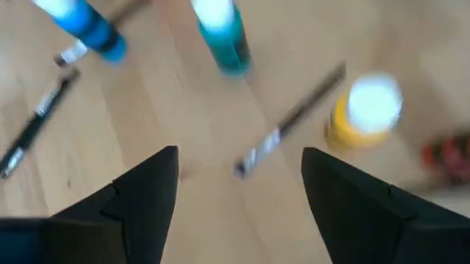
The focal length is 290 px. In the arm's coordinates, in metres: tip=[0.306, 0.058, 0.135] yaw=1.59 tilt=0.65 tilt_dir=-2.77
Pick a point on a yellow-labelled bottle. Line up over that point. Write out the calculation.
Yellow-labelled bottle: pixel (366, 113)
Going straight down, the gripper lands at: (273, 172)
Error right in the image ~ 0.058 m
Error up in the image ~ 0.028 m
Image right, in the arm's axes = (cos(yaw), sin(yaw)) = (cos(1.59), sin(1.59)) = (-0.019, 1.000)
Image up, in the arm's axes = (-sin(yaw), cos(yaw)) = (-1.000, -0.019)
Move = error right * image right + error up * image up = 0.058 * (-0.019, 1.000) + 0.028 * (-1.000, -0.019) = (-0.029, 0.057) m
New position = tip + move = (0.306, 0.058) + (-0.029, 0.057) = (0.277, 0.115) m
Distance to move = sqrt((-0.029)**2 + 0.057**2) = 0.064 m
Lined up before the move (within 0.02 m)? 0.064 >= 0.02, so no
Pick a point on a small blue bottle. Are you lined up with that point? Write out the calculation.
Small blue bottle: pixel (76, 16)
Going straight down, the gripper lands at: (273, 172)
Error right in the image ~ -0.159 m
Error up in the image ~ 0.131 m
Image right, in the arm's axes = (cos(yaw), sin(yaw)) = (cos(1.59), sin(1.59)) = (-0.019, 1.000)
Image up, in the arm's axes = (-sin(yaw), cos(yaw)) = (-1.000, -0.019)
Move = error right * image right + error up * image up = -0.159 * (-0.019, 1.000) + 0.131 * (-1.000, -0.019) = (-0.128, -0.161) m
New position = tip + move = (0.306, 0.058) + (-0.128, -0.161) = (0.178, -0.103) m
Distance to move = sqrt((-0.128)**2 + (-0.161)**2) = 0.206 m
Lined up (within 0.02 m)? 0.206 >= 0.02, so no
